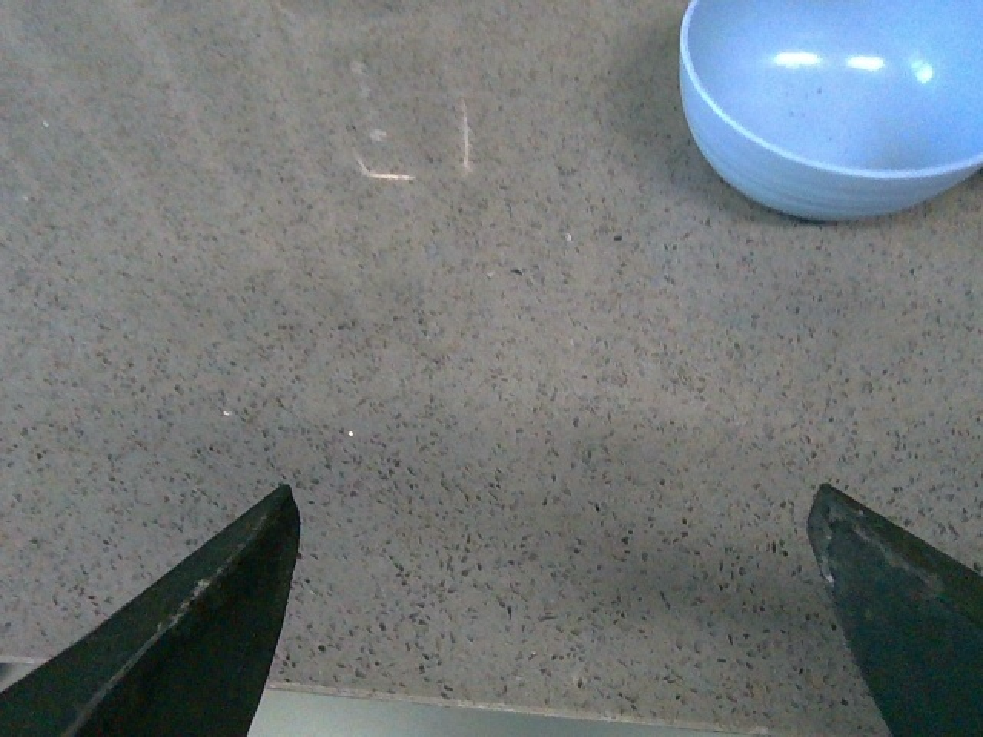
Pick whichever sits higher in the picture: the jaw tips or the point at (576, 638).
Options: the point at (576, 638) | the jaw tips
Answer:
the jaw tips
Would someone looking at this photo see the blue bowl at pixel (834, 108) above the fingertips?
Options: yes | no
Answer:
yes
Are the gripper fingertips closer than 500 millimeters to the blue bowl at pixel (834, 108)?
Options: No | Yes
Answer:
Yes
